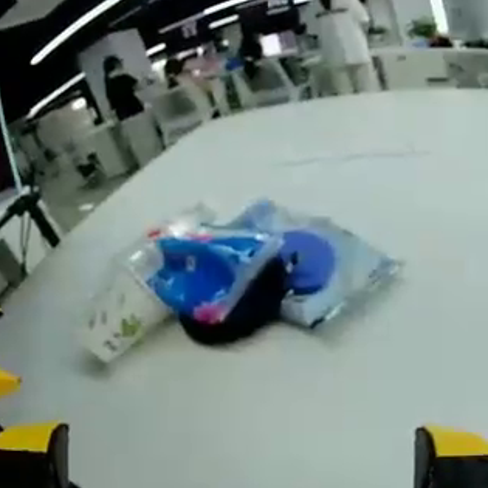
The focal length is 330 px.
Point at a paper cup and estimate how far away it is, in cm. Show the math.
Pixel: (127, 312)
Endpoints: (96, 296), (139, 339)
Size in pixels = √((139 - 96)² + (339 - 296)²) = 61 px
Actual size ≈ 5.8 cm
Distance from the camera = focal length · actual size / size in pixels = 330 · 5.8 / 61 = 31.4 cm
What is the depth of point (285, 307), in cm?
28.3
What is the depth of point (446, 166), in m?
0.405
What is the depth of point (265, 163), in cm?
61.1
